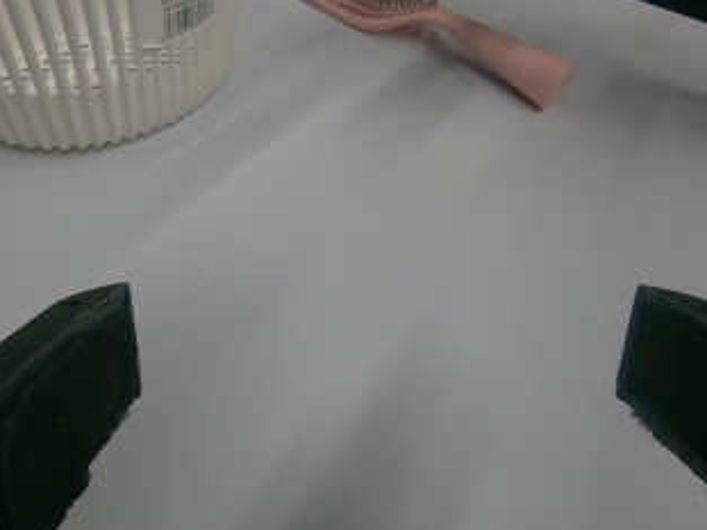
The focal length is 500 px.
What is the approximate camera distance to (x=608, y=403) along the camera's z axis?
18.8 centimetres

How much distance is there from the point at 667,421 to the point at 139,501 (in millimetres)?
132

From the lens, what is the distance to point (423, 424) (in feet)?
0.555

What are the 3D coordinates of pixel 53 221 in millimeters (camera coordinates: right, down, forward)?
(-122, -18, 195)

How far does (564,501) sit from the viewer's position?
0.161 meters

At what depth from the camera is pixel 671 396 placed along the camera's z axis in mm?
79

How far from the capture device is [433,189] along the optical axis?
25.0 cm

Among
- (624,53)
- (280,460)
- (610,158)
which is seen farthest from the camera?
(624,53)

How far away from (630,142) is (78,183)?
0.313 metres

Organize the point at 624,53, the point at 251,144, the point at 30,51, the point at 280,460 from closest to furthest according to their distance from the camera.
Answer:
the point at 280,460, the point at 30,51, the point at 251,144, the point at 624,53

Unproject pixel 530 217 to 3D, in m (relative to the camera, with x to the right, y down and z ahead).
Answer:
(0.088, -0.024, 0.250)

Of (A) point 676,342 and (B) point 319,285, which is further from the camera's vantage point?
(B) point 319,285

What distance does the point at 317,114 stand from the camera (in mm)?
274

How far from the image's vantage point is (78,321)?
0.236 ft

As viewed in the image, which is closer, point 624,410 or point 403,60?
point 624,410

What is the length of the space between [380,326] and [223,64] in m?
0.165

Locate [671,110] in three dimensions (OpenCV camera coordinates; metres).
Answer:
(0.221, -0.107, 0.350)

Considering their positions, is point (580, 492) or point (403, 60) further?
point (403, 60)

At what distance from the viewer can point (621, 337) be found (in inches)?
8.24

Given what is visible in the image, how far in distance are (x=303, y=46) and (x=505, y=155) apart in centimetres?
14.9

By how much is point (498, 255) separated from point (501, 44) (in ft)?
0.544

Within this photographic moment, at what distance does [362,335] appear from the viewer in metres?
0.187

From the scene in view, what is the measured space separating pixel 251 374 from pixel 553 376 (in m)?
0.114
